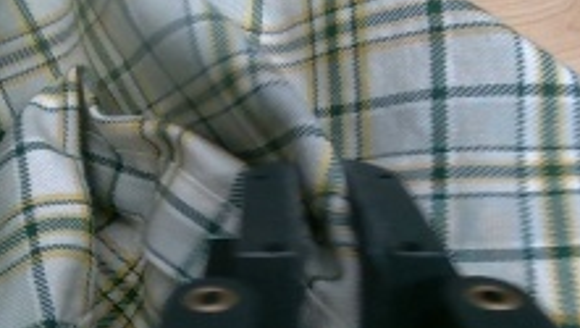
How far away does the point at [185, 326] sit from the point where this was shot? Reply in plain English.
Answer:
The point at [185, 326] lies at roughly 0.064 m from the camera.
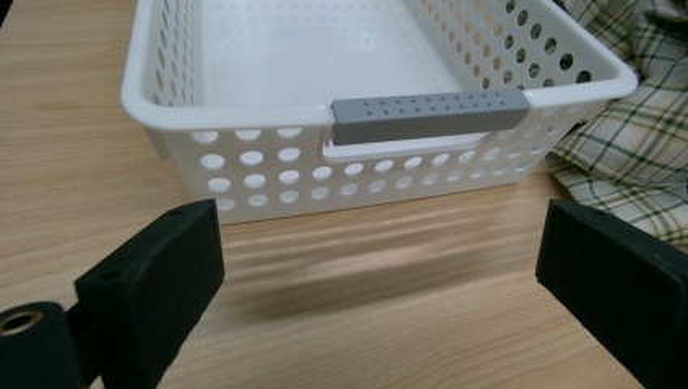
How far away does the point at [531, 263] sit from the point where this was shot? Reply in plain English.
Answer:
The point at [531, 263] lies at roughly 0.191 m from the camera.
